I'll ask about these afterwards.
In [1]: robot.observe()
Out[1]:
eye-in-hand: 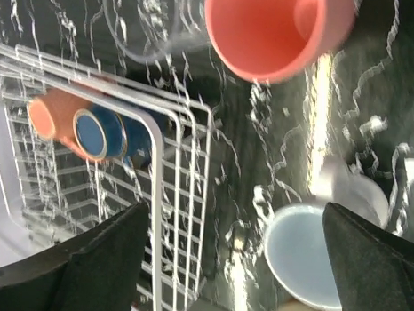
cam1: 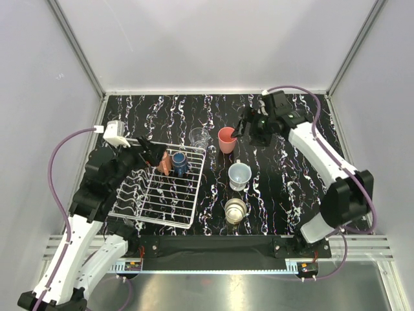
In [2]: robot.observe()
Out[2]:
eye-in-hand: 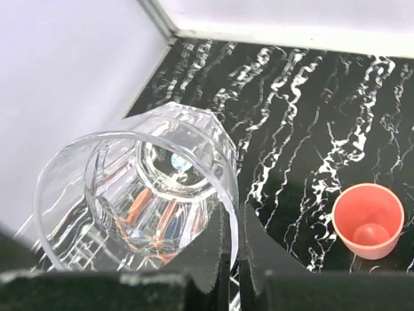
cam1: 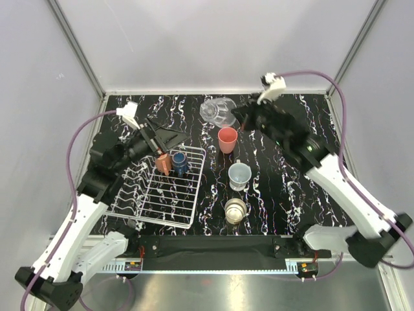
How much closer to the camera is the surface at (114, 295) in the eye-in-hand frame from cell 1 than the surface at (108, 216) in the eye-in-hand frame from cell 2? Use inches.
2.3 inches
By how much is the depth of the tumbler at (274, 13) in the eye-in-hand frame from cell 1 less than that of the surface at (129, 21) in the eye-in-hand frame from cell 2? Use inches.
23.0 inches
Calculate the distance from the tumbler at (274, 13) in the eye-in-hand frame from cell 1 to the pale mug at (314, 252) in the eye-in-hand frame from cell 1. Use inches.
7.7 inches
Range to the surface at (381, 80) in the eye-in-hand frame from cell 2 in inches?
22.6 inches
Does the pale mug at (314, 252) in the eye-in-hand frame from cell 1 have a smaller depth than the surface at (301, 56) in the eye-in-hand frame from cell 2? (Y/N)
Y
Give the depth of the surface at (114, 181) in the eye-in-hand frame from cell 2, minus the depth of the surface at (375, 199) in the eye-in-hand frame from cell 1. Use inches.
-4.6 inches
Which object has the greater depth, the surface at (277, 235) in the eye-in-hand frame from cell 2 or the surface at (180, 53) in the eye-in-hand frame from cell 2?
the surface at (180, 53) in the eye-in-hand frame from cell 2
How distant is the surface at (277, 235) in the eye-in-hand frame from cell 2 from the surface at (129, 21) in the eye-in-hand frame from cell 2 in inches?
24.4 inches
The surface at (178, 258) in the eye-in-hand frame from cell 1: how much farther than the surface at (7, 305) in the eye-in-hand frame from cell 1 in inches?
17.4 inches
